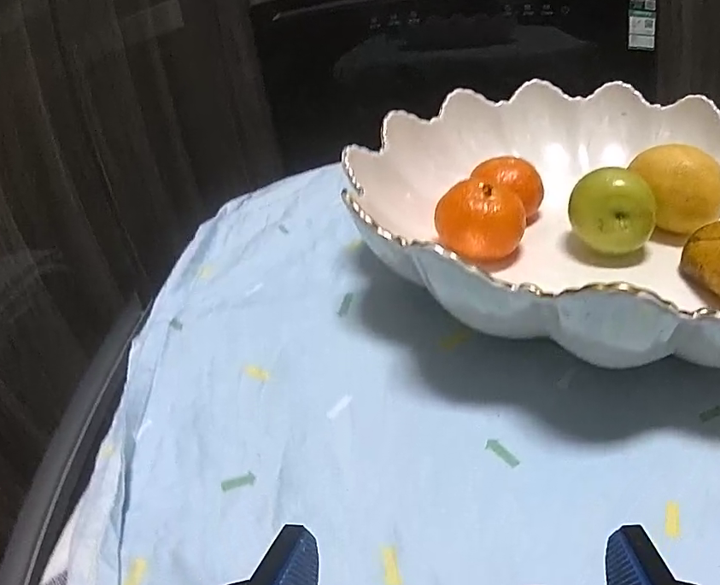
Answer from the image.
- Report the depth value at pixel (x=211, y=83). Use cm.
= 66.1
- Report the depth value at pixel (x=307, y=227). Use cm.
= 35.9
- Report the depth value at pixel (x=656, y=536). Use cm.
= 13.6
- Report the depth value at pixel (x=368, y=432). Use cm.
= 20.1
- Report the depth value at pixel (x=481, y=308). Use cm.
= 18.1
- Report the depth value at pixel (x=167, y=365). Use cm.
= 25.7
